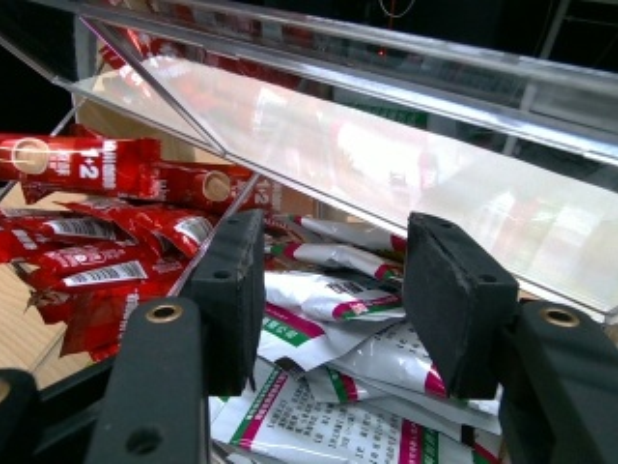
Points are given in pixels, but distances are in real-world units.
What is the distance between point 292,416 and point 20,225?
148 mm

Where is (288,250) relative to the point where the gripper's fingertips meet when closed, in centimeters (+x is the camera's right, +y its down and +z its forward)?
(-1.6, 0.2, 7.5)

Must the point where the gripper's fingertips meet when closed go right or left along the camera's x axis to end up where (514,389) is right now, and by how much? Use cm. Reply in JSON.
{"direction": "right", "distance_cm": 2.6}

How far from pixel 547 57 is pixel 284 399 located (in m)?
1.719

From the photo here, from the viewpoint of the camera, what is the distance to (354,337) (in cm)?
14.3

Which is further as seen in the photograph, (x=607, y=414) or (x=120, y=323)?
(x=120, y=323)

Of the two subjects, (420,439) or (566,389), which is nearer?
(566,389)

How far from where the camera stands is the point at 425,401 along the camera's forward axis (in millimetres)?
138

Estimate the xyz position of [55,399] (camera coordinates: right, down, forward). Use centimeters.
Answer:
(-3.8, 2.5, 6.2)

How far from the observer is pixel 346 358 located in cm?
14.8

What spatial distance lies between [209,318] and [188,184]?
0.140 meters

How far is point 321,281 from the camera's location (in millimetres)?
153

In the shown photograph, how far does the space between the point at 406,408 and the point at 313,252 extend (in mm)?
69

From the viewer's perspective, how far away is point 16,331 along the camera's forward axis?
405 millimetres

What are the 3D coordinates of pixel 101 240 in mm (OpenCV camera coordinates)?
(-95, 4, 189)

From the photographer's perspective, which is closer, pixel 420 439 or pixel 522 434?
pixel 522 434

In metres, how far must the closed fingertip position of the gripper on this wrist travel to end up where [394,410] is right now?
0.071

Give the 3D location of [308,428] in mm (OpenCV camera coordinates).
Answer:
(0, 63, 135)

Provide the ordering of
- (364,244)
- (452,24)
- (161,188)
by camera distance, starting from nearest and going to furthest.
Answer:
(364,244) → (161,188) → (452,24)

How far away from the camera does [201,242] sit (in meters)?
0.167

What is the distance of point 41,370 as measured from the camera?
37.0 cm

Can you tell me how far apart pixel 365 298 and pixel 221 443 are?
0.065 m

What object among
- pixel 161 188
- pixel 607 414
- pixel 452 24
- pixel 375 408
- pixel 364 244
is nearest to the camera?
pixel 607 414

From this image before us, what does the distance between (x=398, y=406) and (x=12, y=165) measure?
0.588 ft

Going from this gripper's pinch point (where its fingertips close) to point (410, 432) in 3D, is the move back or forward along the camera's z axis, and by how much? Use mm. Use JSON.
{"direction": "forward", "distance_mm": 31}

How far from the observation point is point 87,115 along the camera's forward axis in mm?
224

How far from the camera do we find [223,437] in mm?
130
